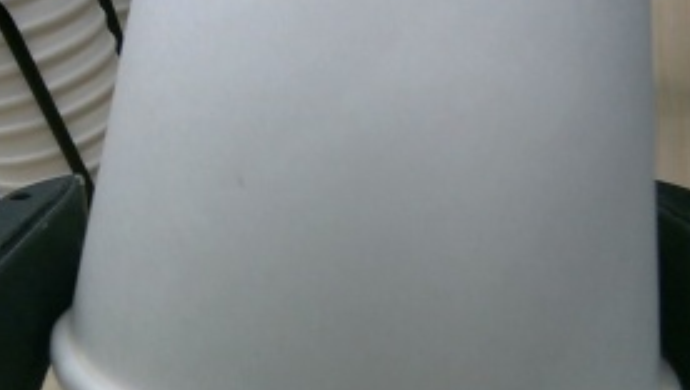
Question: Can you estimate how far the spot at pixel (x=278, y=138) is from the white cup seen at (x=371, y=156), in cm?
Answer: ~1.0cm

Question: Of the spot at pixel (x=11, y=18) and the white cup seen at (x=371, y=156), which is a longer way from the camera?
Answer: The spot at pixel (x=11, y=18)

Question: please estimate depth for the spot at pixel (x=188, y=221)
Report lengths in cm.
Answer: ~6.0cm

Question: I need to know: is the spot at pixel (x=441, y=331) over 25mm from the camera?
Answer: Yep

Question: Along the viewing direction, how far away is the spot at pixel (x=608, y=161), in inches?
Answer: ~2.5in

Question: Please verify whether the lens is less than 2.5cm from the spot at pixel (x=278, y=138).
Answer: Nope

